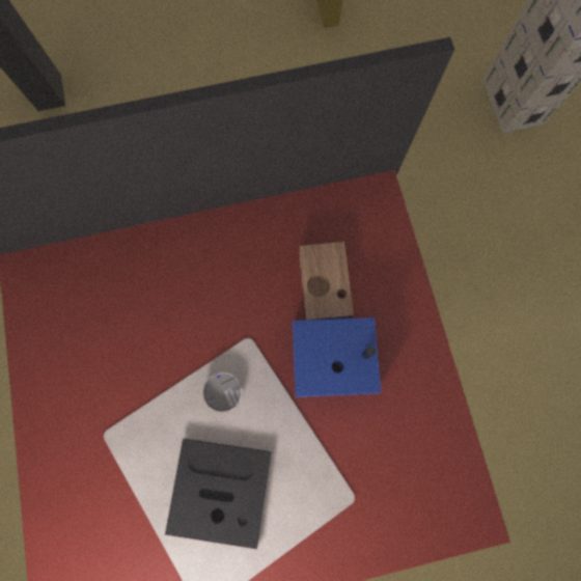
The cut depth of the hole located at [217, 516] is 1.5 cm.
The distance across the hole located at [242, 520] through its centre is 1.7 cm.
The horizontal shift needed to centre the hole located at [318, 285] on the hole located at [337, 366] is 15.4 cm.
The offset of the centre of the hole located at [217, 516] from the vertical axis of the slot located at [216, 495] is 3.2 cm.
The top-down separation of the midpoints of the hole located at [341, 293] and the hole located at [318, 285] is 4.5 cm.
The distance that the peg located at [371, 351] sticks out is 5.2 cm.
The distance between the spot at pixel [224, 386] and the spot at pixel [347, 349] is 23.0 cm.
